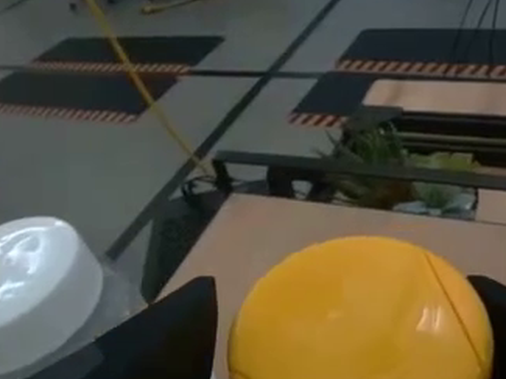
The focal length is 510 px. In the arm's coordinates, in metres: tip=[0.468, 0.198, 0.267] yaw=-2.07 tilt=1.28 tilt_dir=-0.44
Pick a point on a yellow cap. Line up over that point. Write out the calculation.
Yellow cap: pixel (360, 337)
Going straight down, the gripper lands at: (342, 301)
Error right in the picture ≈ 0.004 m
Error up in the picture ≈ -0.023 m
Picture right, in the arm's axes = (cos(yaw), sin(yaw)) = (cos(-2.07), sin(-2.07)) = (-0.479, -0.878)
Picture up, in the arm's axes = (-sin(yaw), cos(yaw)) = (0.878, -0.479)
Move = error right * picture right + error up * picture up = 0.004 * (-0.479, -0.878) + (-0.023) * (0.878, -0.479) = (-0.022, 0.008) m
New position = tip + move = (0.468, 0.198) + (-0.022, 0.008) = (0.446, 0.206) m
Length of the move = sqrt((-0.022)^2 + 0.008^2) = 0.023 m
Lined up before the move (within 0.02 m)? 0.023 >= 0.02, so no
